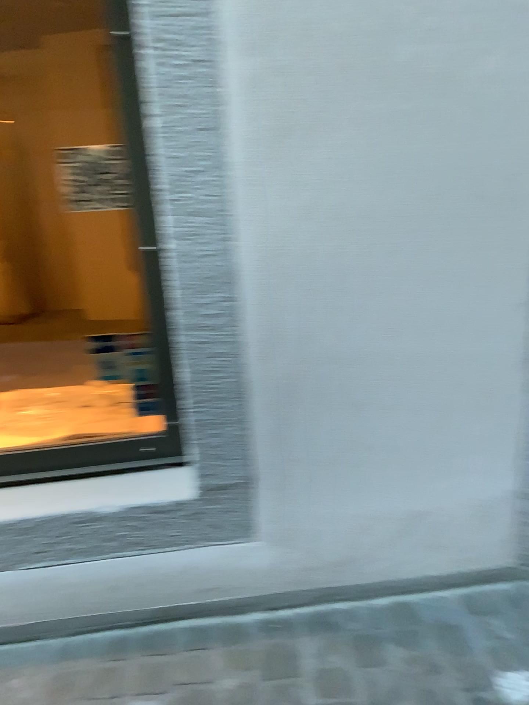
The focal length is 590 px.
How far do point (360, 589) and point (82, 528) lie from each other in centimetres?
77

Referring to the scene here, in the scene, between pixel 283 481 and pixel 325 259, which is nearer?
pixel 325 259

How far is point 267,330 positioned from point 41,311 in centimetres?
340

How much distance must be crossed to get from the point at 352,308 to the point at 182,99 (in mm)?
598

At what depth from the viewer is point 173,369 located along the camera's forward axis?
57.7 inches

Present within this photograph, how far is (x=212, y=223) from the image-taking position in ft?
4.30

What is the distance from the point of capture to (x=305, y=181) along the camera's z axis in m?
1.30

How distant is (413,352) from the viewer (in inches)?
56.9

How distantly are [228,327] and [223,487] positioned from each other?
1.39 feet

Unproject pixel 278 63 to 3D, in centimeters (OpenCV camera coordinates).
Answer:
(3, -59, 123)

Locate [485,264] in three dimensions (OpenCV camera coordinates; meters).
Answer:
(0.53, -0.19, 1.40)

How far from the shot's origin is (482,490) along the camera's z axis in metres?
1.60

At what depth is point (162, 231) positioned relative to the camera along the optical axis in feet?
4.49

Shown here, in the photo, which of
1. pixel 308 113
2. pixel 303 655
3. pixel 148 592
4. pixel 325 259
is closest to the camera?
pixel 308 113

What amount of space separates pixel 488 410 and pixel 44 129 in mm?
3597

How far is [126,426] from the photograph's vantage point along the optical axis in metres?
1.66

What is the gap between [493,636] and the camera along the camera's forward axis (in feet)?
4.91

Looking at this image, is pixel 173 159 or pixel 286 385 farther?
pixel 286 385

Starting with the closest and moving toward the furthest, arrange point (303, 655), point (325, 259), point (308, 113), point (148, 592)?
point (308, 113), point (325, 259), point (303, 655), point (148, 592)

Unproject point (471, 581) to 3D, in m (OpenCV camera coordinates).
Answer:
(0.59, 0.67, 1.66)

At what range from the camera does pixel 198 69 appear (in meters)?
1.22

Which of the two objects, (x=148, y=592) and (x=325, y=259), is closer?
(x=325, y=259)

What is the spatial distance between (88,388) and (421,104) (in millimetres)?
1343
